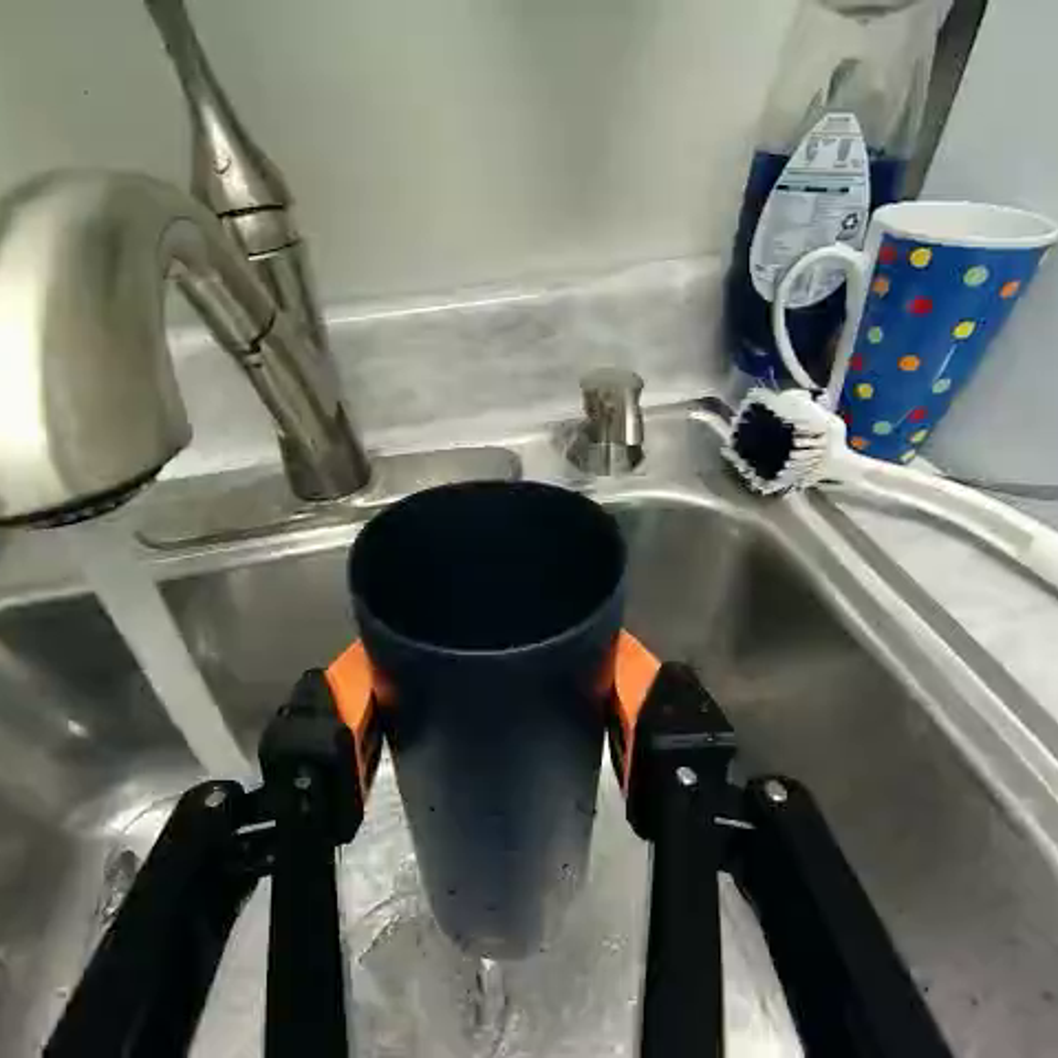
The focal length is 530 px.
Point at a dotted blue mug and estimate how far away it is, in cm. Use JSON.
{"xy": [942, 270], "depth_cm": 26.5}
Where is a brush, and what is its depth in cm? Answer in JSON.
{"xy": [785, 446], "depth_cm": 31.2}
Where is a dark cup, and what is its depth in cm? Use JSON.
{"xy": [486, 583], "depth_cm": 16.0}
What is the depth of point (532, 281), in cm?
39.1
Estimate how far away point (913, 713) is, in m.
0.243
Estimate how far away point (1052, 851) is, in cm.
19.0
